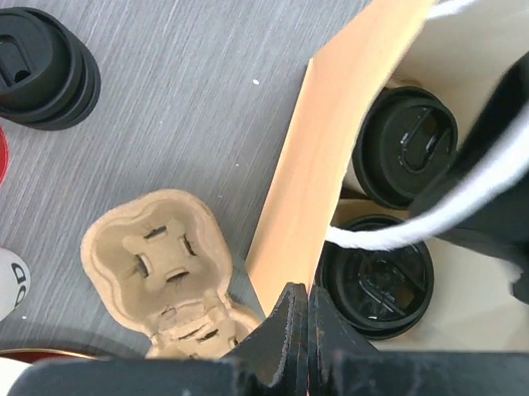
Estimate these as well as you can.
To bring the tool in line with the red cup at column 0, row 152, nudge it left.
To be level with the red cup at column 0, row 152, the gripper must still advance 191 mm.
